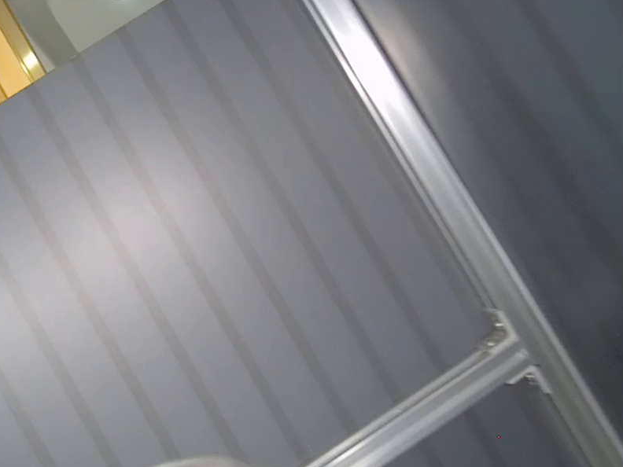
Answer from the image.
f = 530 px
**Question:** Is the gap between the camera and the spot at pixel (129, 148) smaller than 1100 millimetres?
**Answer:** yes

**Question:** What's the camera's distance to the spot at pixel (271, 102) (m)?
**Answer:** I'd say 0.553 metres.

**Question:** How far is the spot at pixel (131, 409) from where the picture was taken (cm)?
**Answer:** Its depth is about 51.8 centimetres.

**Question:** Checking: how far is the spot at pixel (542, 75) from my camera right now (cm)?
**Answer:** Roughly 37.9 centimetres from the viewpoint.

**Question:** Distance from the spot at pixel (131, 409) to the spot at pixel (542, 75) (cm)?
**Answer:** Just about 44.7 centimetres.

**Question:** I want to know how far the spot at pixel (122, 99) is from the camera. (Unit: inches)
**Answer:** That's 20.6 inches.

